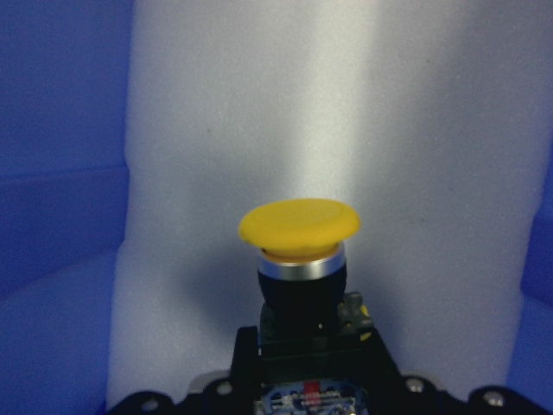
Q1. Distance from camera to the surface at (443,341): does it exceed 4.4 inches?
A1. Yep.

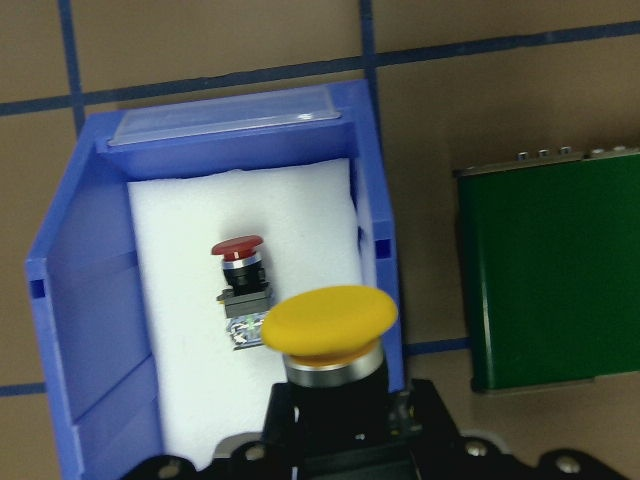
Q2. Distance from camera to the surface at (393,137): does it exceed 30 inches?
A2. Nope.

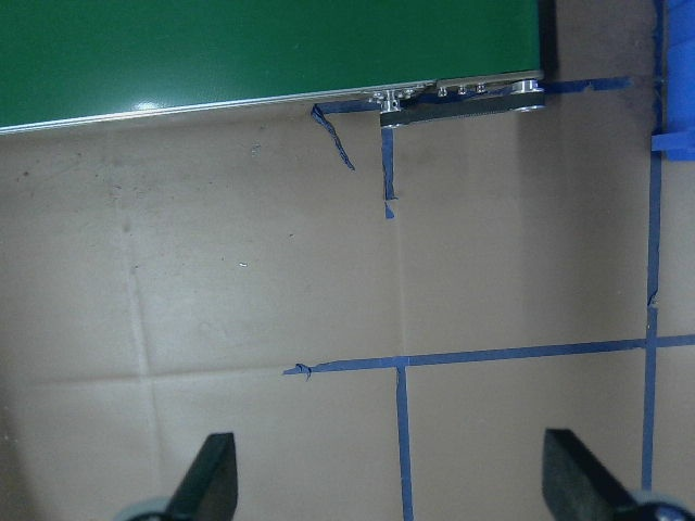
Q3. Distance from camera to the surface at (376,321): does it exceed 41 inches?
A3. Nope.

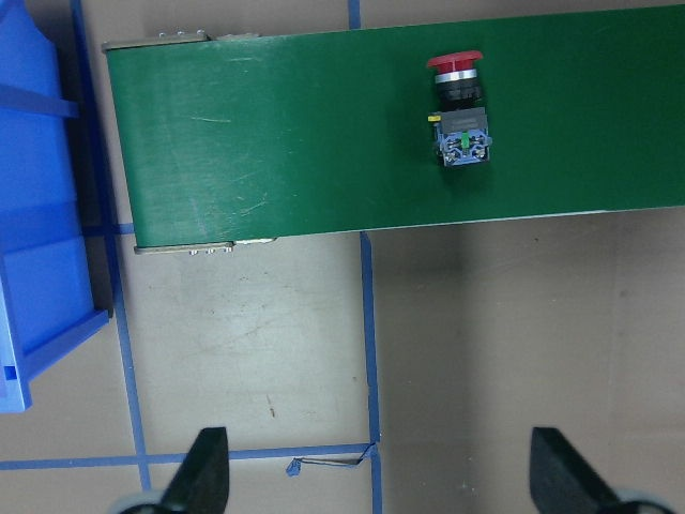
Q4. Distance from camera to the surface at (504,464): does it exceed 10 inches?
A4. Yep.

